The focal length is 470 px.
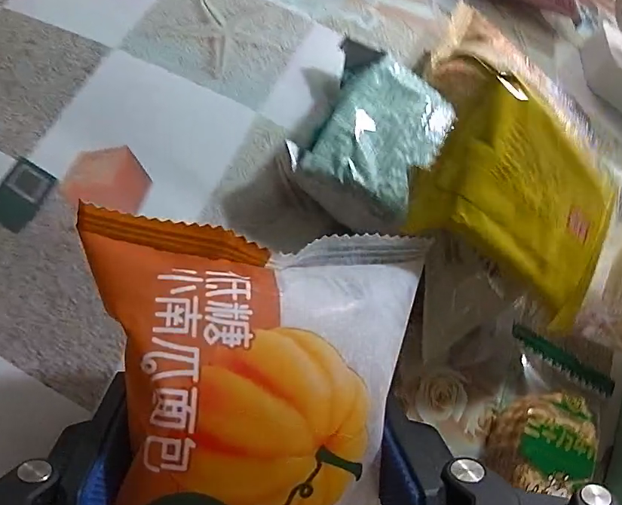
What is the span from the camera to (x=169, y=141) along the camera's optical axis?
0.519 ft

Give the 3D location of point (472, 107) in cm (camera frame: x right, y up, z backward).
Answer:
(4.9, 4.2, -12.7)

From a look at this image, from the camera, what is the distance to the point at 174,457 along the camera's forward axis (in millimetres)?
76

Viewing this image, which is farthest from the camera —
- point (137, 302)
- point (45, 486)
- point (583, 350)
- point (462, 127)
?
point (583, 350)

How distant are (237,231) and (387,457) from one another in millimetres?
92

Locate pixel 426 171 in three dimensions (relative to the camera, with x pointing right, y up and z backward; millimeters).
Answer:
(33, 23, -128)

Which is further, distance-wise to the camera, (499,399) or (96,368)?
(499,399)

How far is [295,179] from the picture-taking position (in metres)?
0.155

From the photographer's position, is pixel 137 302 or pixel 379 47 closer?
pixel 137 302

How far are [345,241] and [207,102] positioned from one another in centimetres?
8.7

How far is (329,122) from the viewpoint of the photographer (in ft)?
0.495

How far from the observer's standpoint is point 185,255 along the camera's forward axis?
9.6 centimetres

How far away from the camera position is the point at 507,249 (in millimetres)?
125

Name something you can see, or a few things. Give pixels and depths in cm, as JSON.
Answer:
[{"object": "teal packet", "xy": [372, 142], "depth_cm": 15.1}, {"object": "green cookie packet", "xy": [545, 436], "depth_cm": 14.5}, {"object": "orange-and-white pumpkin bread packet", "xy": [247, 393], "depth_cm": 8.2}]

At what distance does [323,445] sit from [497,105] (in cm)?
10.2

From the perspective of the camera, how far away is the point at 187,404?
0.078 metres

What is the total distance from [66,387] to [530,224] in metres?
0.150

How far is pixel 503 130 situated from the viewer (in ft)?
0.397
